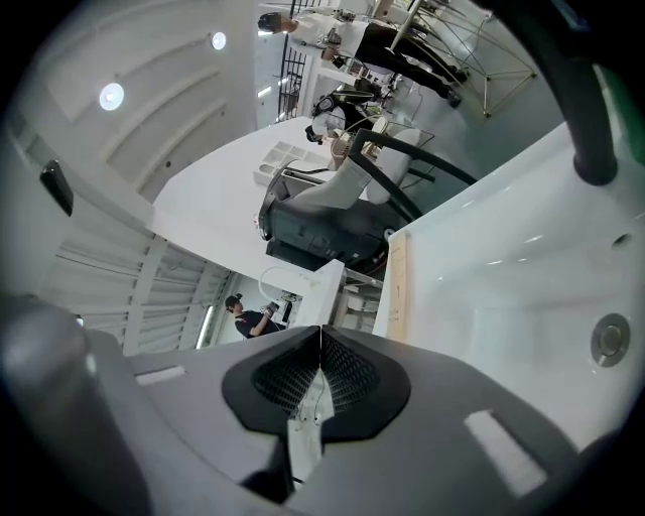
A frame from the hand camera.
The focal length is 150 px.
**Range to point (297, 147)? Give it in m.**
About 2.54 m.

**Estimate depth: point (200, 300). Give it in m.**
About 3.00 m.

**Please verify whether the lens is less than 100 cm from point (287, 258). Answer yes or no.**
no

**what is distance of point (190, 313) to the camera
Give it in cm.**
275 cm, roughly.

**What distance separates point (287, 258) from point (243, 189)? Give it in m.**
Best guess: 1.65 m.

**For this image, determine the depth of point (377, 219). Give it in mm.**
Maybe 1065 mm.

